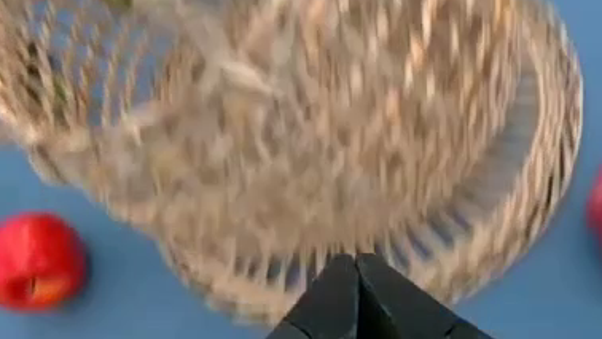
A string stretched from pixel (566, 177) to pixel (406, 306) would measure 31.4 cm.
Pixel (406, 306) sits 7.8 cm from the camera.
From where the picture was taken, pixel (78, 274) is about 41.5 cm away.
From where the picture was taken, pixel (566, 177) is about 34.6 cm away.
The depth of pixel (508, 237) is 33.3 cm.
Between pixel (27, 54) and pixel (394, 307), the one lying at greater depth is pixel (27, 54).
